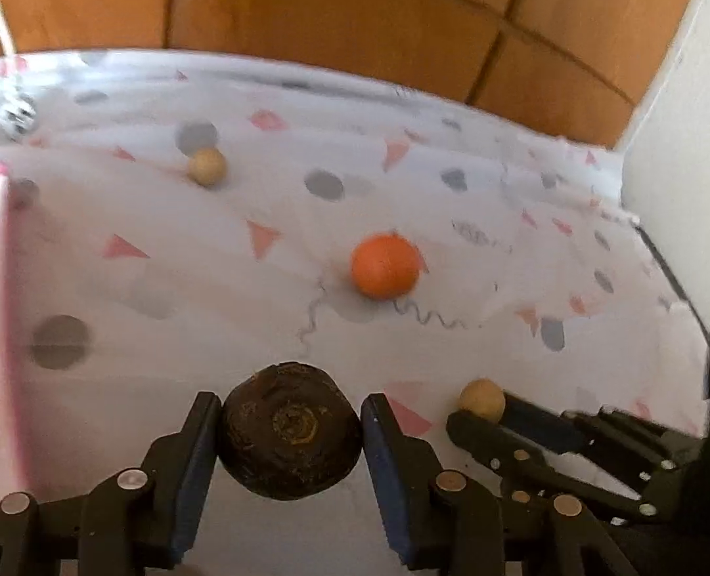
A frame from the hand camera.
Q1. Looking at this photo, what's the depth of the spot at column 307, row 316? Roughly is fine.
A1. 8 in

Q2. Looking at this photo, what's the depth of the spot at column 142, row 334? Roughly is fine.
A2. 6 in

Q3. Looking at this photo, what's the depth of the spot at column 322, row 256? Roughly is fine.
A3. 10 in

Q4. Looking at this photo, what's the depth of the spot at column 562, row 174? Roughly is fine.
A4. 21 in

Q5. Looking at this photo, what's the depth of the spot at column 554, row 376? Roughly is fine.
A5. 10 in

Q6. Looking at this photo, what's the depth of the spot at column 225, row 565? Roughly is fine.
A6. 5 in

